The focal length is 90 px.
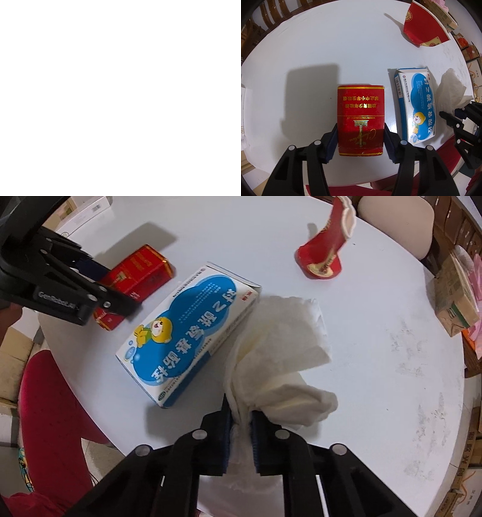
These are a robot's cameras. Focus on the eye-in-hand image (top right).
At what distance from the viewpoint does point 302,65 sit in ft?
0.423

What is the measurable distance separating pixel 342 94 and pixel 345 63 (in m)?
0.059

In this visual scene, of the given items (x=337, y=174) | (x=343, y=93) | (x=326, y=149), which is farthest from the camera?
(x=337, y=174)

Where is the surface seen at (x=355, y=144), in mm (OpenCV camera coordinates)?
(-6, 50, 100)

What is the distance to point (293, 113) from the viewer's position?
0.124 metres

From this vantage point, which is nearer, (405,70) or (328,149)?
(328,149)

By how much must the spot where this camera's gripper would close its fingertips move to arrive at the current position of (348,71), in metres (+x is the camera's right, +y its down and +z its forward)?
(-0.018, -0.079, 0.002)

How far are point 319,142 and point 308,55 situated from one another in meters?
0.142

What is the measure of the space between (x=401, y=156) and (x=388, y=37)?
186mm

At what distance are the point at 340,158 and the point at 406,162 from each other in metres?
0.110

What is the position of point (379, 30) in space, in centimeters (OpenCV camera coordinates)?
(3.8, -14.0, 14.0)

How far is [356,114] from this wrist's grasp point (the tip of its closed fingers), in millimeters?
35

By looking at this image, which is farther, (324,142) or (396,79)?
(396,79)

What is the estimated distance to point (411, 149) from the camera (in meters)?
0.064

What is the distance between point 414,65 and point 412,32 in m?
0.079

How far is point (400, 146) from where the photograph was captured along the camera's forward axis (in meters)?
0.072

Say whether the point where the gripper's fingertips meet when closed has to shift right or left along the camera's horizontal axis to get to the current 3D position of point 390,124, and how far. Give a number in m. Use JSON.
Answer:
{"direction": "right", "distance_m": 0.045}

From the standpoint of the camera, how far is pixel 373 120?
0.102 m

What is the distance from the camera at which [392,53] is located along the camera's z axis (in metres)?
0.138

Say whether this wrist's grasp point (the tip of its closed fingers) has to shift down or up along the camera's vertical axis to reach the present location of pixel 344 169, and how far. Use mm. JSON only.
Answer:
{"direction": "down", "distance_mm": 80}

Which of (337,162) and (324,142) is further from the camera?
(337,162)

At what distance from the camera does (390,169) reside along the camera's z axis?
129 millimetres

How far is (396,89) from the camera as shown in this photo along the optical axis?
0.442 feet

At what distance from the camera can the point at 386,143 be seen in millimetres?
93

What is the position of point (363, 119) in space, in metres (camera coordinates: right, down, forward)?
(0.003, 0.020, 0.102)

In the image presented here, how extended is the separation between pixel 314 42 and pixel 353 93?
0.132 meters

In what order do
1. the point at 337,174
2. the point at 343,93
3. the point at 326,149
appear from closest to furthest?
the point at 326,149 → the point at 343,93 → the point at 337,174
